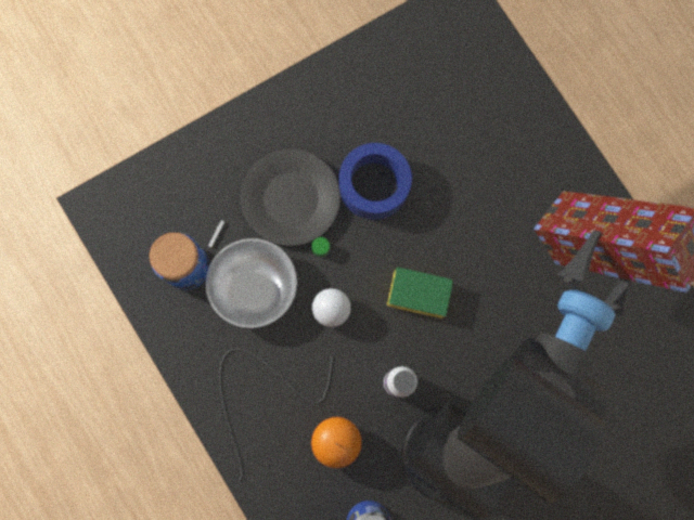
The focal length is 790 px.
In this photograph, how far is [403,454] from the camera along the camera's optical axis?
1147mm

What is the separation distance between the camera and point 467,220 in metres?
1.24

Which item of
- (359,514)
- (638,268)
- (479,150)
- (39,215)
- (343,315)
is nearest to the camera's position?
(638,268)

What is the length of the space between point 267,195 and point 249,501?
1.517ft

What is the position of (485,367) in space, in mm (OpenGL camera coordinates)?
(213, -166, -1203)

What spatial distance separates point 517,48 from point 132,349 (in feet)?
3.65

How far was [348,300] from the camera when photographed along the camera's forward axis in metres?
1.18

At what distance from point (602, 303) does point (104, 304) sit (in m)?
1.26

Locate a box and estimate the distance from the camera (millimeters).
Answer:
(629,237), 954 millimeters

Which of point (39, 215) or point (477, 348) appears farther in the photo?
point (39, 215)

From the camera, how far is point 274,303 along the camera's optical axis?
1.20 m

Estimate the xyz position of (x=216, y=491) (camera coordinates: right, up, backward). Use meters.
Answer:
(-0.297, -0.526, -1.803)

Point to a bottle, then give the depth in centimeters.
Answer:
[400, 381], 108.9 centimeters

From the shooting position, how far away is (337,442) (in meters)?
1.11

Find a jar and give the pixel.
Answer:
(179,260)

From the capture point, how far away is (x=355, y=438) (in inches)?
44.36

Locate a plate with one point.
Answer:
(290, 197)

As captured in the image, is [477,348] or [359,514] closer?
[359,514]

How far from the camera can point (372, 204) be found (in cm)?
119.4

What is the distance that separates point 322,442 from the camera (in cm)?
111.9

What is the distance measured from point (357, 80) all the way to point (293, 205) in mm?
233
